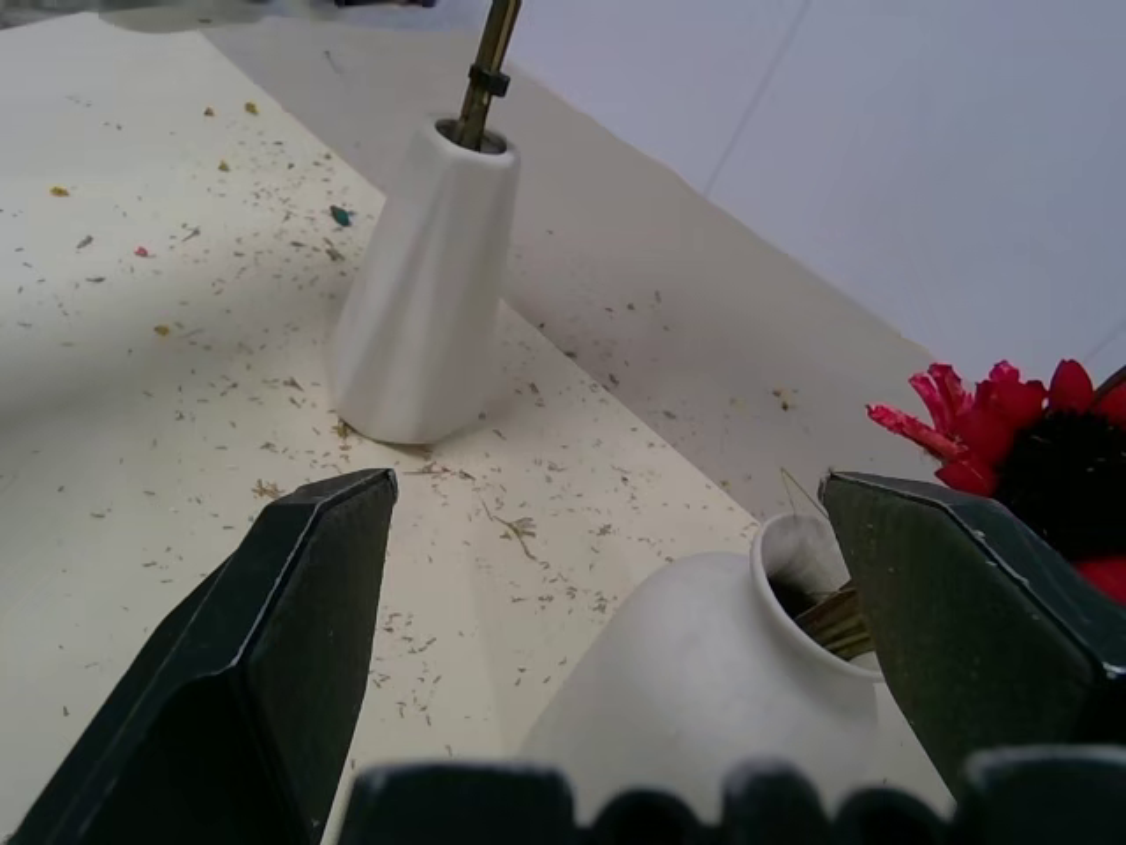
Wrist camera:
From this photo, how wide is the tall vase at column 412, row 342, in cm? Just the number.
6
